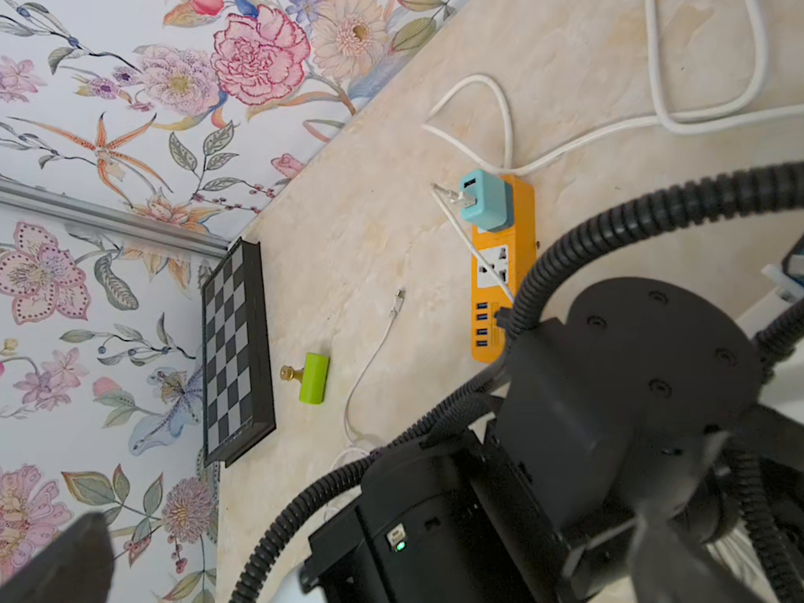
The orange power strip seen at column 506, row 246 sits 39.0 cm from the gripper's fingertips.
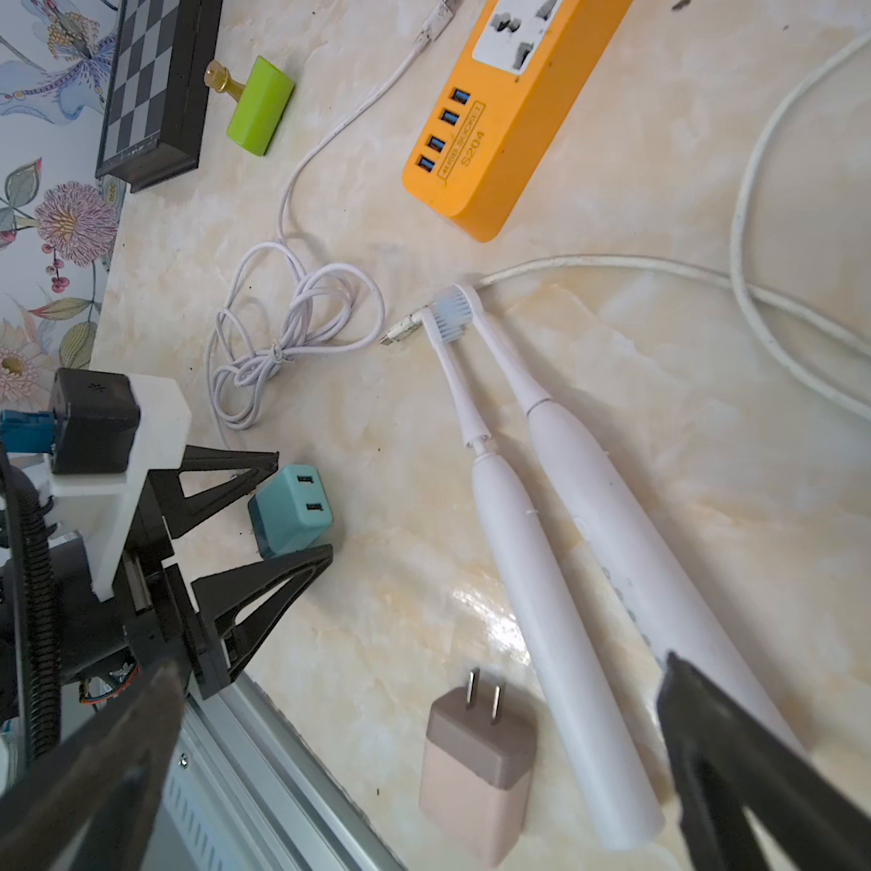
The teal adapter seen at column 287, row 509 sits 19.8 cm from the gripper's fingertips.
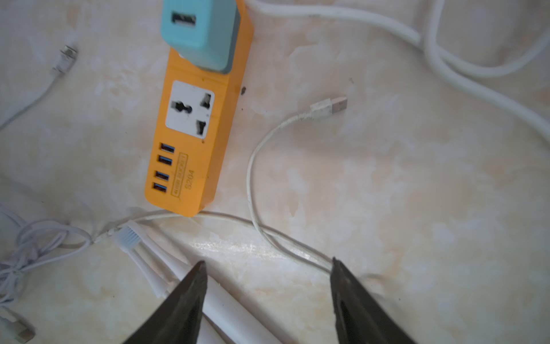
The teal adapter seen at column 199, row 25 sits 12.1 cm from the gripper's fingertips.
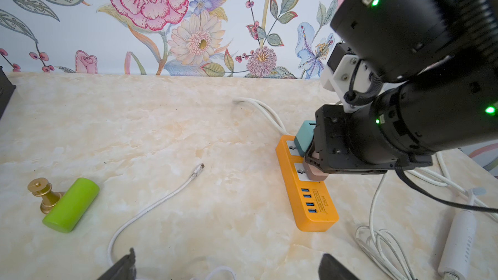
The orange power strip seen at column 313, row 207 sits 19.6 cm from the gripper's fingertips.
